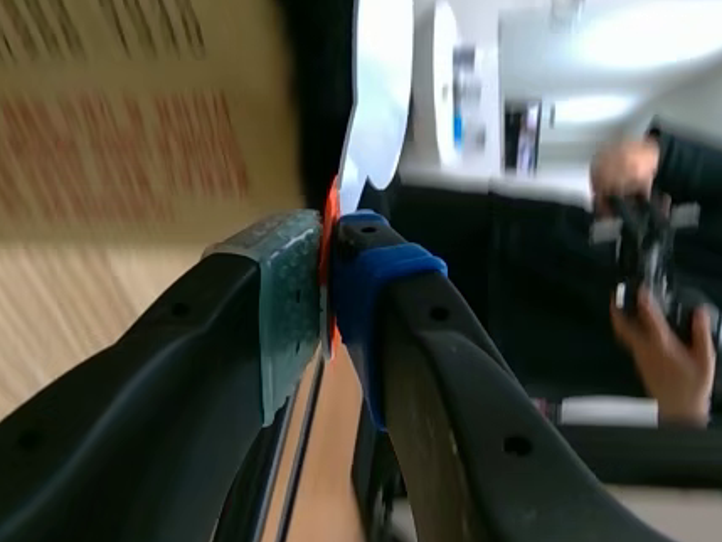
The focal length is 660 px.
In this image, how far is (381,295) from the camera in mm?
87

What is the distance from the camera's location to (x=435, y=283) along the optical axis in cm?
8.6

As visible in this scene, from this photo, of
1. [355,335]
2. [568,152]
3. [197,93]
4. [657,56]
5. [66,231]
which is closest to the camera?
[355,335]

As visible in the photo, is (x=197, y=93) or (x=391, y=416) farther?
(x=197, y=93)

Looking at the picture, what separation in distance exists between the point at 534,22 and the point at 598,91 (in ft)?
1.538

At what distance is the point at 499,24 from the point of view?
7.797 feet

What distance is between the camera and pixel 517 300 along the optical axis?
3.182 ft

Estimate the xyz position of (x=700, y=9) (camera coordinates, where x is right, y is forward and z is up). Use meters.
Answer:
(1.189, 2.169, 0.913)

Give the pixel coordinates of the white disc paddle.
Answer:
(381, 39)

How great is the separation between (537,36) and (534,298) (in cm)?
176.7

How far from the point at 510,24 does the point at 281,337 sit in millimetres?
2525

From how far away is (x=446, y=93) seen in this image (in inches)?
88.49

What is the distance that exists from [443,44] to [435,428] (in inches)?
88.05

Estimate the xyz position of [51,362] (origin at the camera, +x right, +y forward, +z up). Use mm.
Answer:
(-99, 217, -29)

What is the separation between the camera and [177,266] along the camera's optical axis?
0.297 meters

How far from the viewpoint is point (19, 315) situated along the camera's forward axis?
202mm

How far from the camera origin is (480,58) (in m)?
2.363

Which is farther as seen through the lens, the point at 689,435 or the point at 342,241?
the point at 689,435
